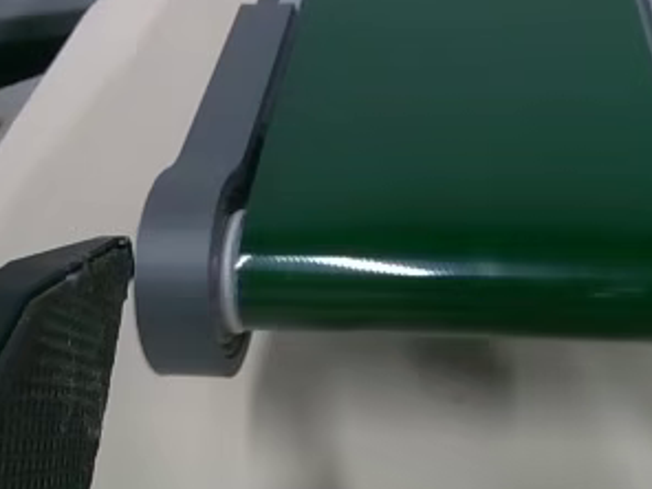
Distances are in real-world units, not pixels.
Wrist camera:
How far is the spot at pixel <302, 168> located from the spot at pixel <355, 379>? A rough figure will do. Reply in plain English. The distance is about 7 cm.
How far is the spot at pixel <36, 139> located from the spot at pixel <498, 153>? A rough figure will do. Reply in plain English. The distance is about 19 cm.
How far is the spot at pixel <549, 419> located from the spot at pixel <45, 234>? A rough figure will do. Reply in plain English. The distance is about 15 cm.
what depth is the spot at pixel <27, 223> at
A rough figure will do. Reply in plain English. 26 cm or so.
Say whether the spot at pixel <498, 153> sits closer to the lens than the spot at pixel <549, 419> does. Yes
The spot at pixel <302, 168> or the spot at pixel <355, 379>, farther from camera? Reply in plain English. I think the spot at pixel <355, 379>.
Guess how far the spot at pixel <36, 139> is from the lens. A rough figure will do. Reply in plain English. Depth: 29 cm.
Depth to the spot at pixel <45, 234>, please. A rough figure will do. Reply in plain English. 26 cm from the camera.
